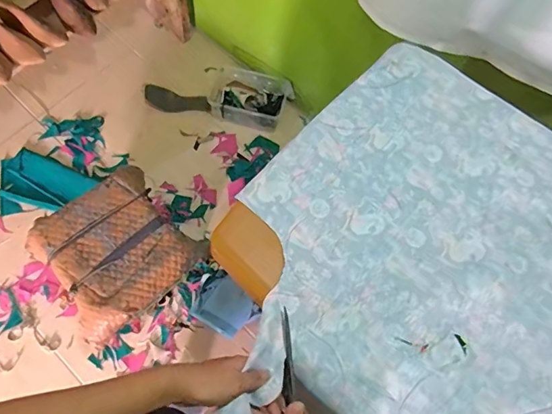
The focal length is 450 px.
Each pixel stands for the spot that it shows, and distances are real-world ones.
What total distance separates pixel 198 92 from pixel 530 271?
122.7 centimetres

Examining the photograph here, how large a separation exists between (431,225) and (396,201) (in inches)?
2.25

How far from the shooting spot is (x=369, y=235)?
0.60m

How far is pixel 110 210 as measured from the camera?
3.498ft

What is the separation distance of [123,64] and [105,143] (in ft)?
1.04

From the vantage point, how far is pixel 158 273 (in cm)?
102.2

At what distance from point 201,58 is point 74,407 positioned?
142.7 centimetres

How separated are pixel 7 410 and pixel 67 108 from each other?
132.0cm

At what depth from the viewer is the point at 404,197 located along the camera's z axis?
63.4 cm

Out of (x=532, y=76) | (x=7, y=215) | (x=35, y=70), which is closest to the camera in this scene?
(x=532, y=76)

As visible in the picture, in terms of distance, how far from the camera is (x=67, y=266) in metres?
1.02

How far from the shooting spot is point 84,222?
41.29 inches

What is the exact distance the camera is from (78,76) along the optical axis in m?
1.51

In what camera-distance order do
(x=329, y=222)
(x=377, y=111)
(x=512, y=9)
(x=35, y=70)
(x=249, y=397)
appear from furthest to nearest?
1. (x=35, y=70)
2. (x=512, y=9)
3. (x=377, y=111)
4. (x=329, y=222)
5. (x=249, y=397)

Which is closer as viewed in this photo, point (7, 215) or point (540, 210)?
point (540, 210)

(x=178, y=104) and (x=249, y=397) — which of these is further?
(x=178, y=104)

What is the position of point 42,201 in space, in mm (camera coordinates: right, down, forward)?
(-714, -16, 1343)

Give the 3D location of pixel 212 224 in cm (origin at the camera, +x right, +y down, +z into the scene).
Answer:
(-19.3, 5.2, 134.6)

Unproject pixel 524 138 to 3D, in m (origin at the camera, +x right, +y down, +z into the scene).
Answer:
(0.374, -0.103, 0.698)

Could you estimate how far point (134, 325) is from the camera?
1.22 m

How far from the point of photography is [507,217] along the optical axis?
0.64m

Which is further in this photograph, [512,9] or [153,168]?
[153,168]

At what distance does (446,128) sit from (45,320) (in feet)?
3.72
